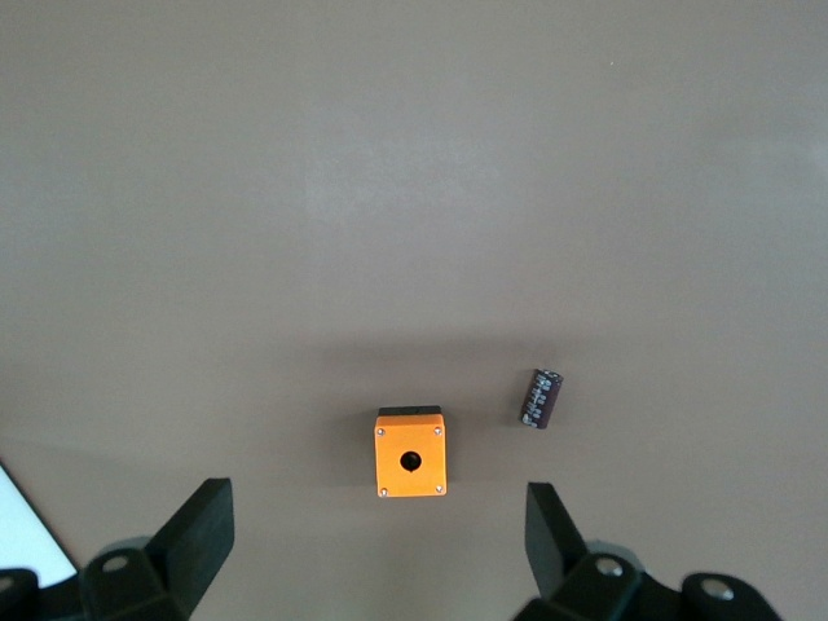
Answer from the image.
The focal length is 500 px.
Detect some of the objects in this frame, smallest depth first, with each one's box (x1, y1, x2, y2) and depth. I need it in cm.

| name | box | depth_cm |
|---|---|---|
| orange box | [374, 406, 448, 498] | 53.8 |
| black cylindrical capacitor | [521, 369, 563, 430] | 54.2 |

